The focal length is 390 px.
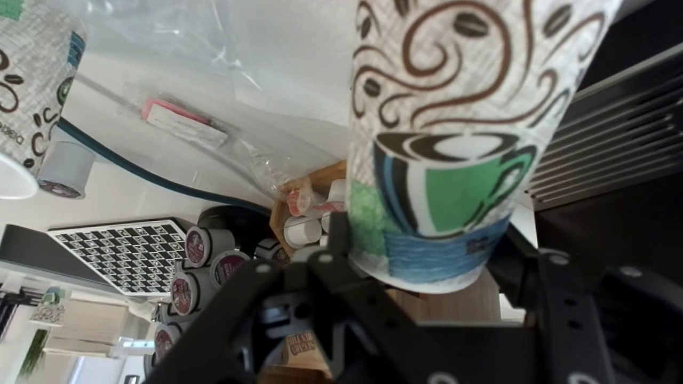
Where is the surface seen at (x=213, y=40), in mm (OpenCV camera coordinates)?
(-87, -101, 259)

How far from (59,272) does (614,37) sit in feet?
4.69

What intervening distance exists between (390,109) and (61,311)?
1556mm

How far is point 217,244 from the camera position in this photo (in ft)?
1.62

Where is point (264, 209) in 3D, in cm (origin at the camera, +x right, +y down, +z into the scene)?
(-9.6, 1.9, 47.1)

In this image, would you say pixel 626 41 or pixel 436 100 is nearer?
pixel 436 100

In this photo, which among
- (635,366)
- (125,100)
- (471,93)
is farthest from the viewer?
(125,100)

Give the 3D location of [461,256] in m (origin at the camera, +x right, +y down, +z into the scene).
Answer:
(0.039, 0.021, 0.131)

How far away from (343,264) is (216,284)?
1.267 ft

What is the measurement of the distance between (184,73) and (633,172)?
1.073 ft

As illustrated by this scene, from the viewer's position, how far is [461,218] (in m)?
0.12

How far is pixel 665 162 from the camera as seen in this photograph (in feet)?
0.84

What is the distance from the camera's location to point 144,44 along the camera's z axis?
26.9 cm

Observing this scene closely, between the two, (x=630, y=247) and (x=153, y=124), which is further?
(x=153, y=124)

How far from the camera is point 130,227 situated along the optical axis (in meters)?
0.61

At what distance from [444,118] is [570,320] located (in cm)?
5.4

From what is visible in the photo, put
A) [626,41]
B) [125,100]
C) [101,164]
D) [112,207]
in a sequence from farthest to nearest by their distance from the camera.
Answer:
1. [112,207]
2. [101,164]
3. [125,100]
4. [626,41]

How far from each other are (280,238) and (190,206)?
7.22 inches

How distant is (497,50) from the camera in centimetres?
8.0

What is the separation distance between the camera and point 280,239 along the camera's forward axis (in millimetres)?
423

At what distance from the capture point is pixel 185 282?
0.46 meters

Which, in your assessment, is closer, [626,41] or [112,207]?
[626,41]

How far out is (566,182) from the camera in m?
0.29
